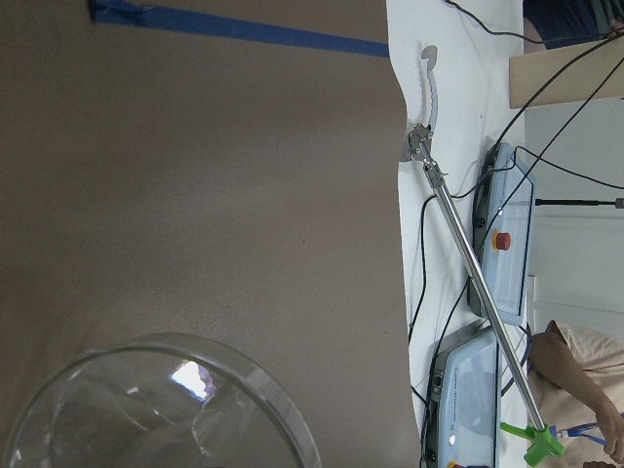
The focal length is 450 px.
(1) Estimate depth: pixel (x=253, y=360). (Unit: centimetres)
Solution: Around 25.0 centimetres.
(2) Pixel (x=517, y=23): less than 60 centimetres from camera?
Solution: No.
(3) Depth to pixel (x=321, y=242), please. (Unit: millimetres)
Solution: Around 290 millimetres.
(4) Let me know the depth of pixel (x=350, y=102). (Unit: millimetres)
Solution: Around 303 millimetres.
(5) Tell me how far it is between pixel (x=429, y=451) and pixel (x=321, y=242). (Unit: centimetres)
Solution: Around 47.3 centimetres.
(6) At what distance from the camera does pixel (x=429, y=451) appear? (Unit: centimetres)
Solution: Around 62.5 centimetres.
